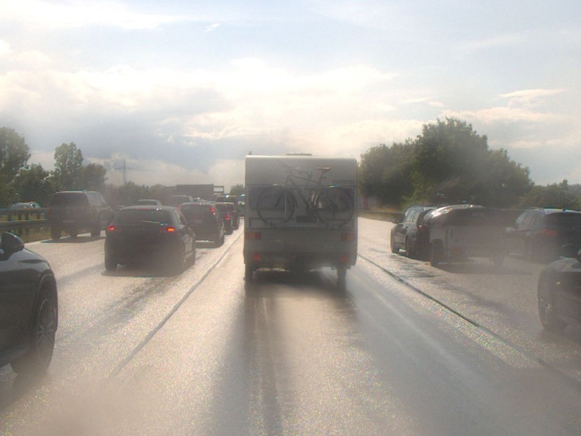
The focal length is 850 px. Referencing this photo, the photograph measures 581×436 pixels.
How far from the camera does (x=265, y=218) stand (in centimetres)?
1584

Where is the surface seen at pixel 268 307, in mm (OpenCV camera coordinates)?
(-407, 1587, 15830)

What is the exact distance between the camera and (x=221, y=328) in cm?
1031

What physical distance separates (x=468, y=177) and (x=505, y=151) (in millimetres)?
4972

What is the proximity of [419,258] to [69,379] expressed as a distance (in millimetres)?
17527

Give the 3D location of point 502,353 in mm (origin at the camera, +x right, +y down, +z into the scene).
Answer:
(2184, 1330, 9006)

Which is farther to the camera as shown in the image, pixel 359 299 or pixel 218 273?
pixel 218 273

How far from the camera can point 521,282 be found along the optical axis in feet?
56.2

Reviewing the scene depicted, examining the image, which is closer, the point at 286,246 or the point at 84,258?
the point at 286,246

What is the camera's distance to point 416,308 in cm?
1276

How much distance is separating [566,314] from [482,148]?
68465 mm

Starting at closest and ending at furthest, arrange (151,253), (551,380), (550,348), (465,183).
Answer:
1. (551,380)
2. (550,348)
3. (151,253)
4. (465,183)

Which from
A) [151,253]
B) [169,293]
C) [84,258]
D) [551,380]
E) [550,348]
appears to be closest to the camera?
[551,380]

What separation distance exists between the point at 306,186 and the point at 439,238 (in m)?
7.00

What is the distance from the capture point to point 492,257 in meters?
20.5

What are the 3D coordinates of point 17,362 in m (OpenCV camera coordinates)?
(-2.21, 1.11, 6.79)

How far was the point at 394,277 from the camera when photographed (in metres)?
18.2

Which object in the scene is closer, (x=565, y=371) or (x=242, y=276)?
(x=565, y=371)

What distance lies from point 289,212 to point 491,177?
6372 cm

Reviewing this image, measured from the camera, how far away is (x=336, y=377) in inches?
302

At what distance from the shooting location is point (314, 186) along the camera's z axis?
1594 centimetres

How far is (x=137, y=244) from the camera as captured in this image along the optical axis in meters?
17.9

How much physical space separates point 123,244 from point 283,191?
4.28 metres
